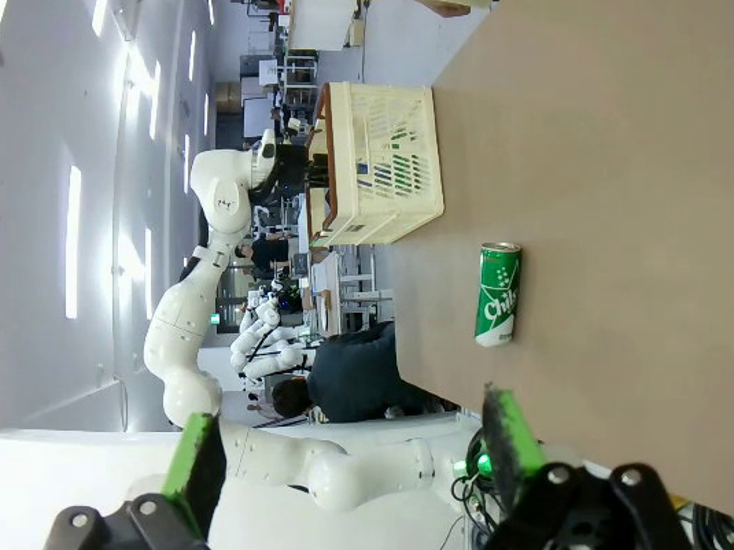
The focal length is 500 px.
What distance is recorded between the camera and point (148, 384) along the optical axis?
13.487 feet

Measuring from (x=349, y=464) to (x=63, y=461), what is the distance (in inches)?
56.59

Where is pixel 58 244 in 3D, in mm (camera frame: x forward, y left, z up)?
(2696, 1942, 189)

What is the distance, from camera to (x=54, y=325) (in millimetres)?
2591

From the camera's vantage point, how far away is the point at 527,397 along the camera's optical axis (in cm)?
61.8

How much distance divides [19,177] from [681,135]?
9.551ft

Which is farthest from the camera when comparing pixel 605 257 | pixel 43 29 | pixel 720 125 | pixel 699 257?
pixel 43 29

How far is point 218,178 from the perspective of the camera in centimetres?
93.3

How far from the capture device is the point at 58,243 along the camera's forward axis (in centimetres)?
269.7

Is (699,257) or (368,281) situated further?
(368,281)

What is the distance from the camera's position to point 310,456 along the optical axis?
37.29 inches

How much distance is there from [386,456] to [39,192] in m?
2.61

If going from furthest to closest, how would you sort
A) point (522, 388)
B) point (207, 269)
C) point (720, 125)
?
point (207, 269) > point (522, 388) > point (720, 125)

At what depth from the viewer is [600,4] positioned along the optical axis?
414 millimetres

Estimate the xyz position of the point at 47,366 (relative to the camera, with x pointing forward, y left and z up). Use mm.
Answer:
(2475, 1891, -547)

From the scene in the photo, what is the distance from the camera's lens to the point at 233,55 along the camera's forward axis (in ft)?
16.91

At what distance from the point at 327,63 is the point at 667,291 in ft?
18.75

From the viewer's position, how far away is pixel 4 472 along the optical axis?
160.0 centimetres

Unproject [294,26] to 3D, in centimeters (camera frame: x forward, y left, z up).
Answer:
(472.5, 75.7, 261.3)

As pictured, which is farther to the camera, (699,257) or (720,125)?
(699,257)

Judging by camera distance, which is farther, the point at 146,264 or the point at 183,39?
the point at 183,39

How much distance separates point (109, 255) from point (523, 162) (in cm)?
365.2

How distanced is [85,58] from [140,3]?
1.33 meters
